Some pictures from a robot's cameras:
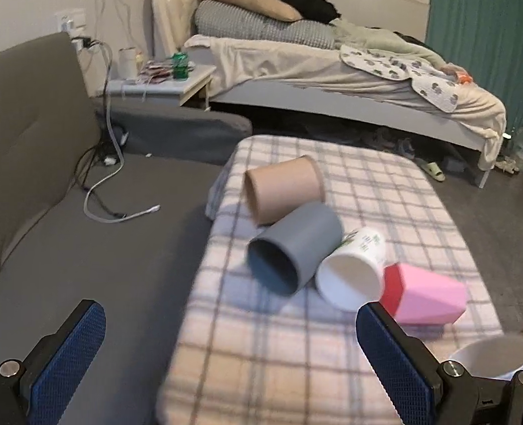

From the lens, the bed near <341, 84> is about 58.4 inches away.
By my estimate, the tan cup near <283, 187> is 14.8 inches from the camera.
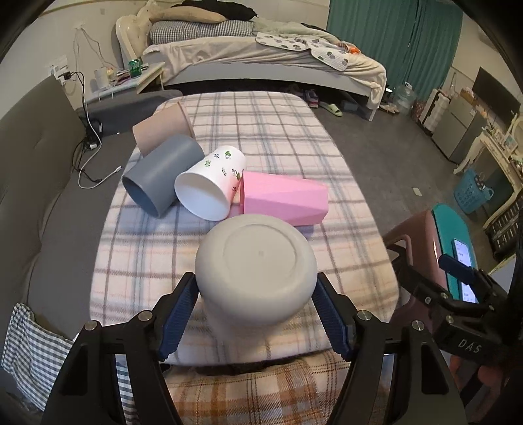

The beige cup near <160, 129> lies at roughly 9.9 inches from the camera.
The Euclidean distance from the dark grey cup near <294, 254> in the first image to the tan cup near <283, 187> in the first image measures 4.4 inches.
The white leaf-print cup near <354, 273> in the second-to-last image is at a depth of 11.7 inches.
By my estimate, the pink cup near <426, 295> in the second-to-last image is 10.6 inches from the camera.
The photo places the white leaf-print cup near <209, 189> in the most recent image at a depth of 8.3 inches.
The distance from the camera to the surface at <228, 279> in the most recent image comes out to 3.7 inches.
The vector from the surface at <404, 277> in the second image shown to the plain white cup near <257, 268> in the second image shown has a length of 4.8 inches.
